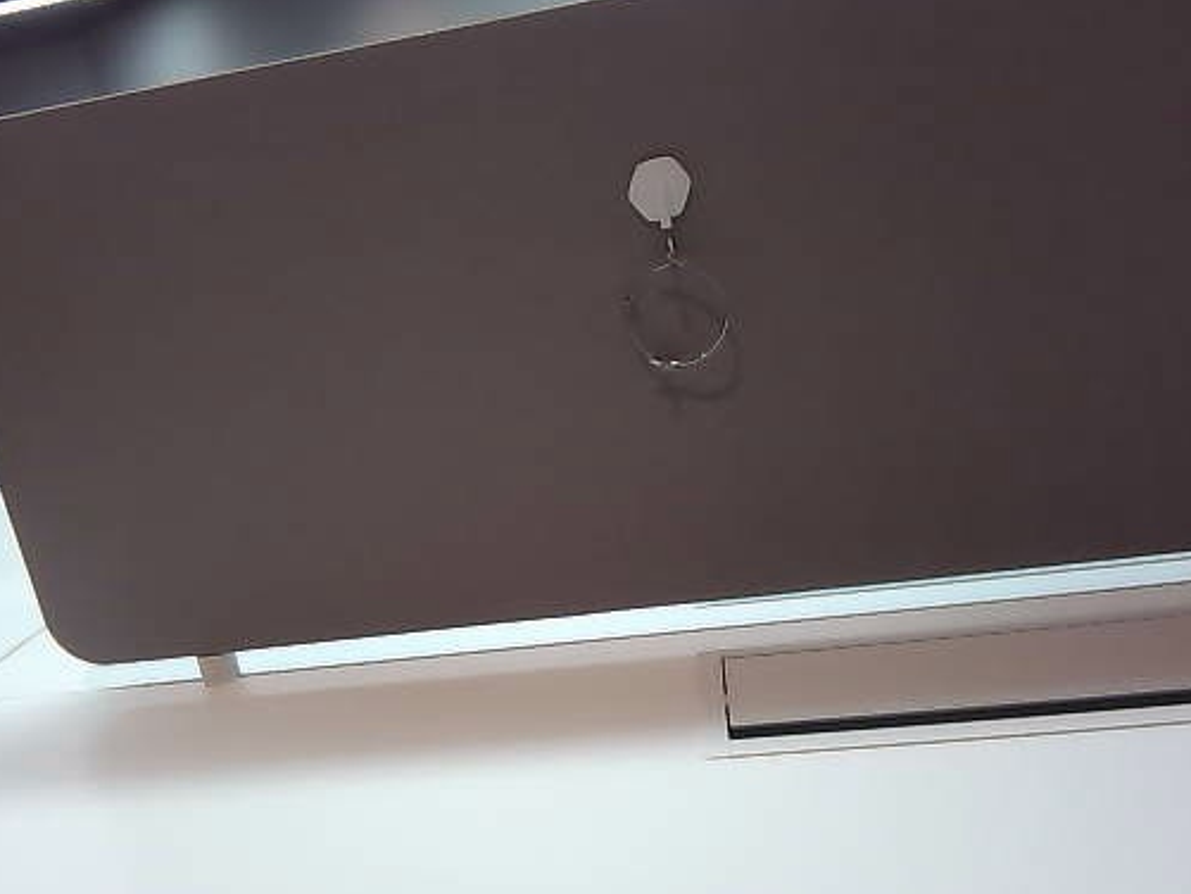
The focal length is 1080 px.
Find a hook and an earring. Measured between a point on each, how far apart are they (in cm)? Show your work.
Hook: at (662, 191), depth ~ 55.2 cm
Earring: at (681, 315), depth ~ 57.3 cm
Difference in the image plane ~ 6.0 cm
Depth difference = 57.3 - 55.2 = 2.1 cm
Straight-line distance = sqrt(difference in the image plane**2 + depth difference**2) = sqrt(6.0**2 + 2.1**2) = 6.4 cm
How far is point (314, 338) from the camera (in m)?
0.599
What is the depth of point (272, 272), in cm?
58.9
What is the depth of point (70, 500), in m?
0.652
